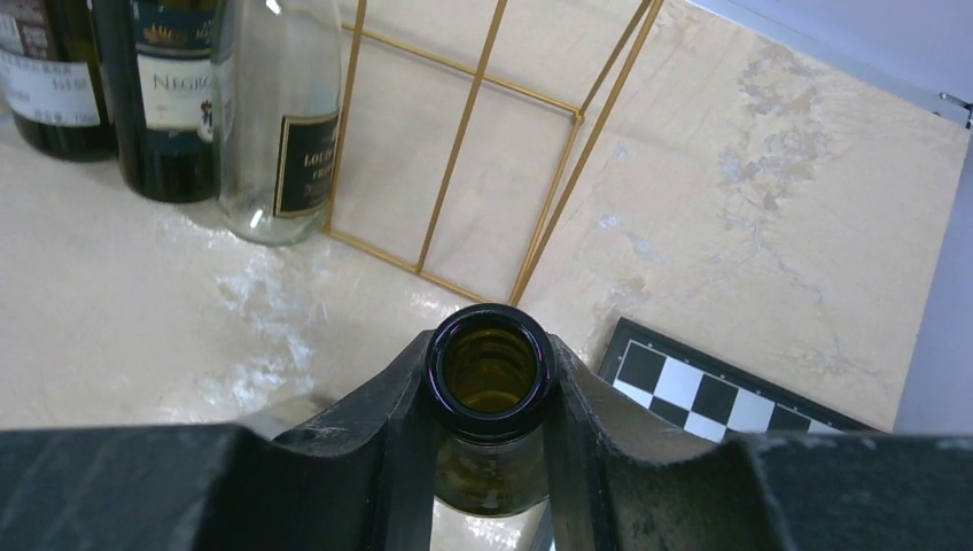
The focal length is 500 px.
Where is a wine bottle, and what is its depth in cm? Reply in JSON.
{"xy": [491, 364], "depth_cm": 13.0}
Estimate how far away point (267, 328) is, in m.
0.42
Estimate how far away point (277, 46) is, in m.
0.30
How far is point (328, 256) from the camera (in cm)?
43.6
